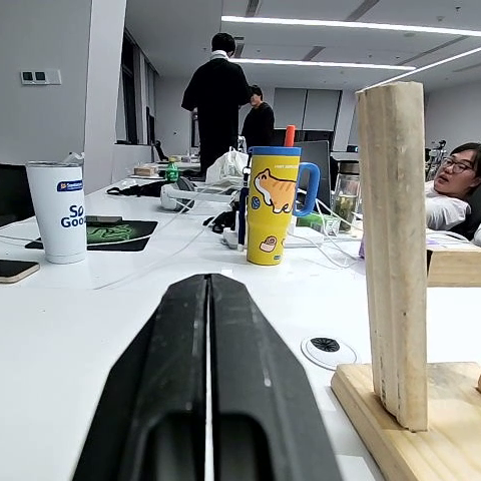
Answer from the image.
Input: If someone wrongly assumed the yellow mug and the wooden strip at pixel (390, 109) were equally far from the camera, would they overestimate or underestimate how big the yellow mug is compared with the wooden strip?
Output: Underestimate.
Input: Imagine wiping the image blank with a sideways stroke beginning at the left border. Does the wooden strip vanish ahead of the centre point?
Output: No.
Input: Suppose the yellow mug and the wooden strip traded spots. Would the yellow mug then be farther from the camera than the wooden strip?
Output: No.
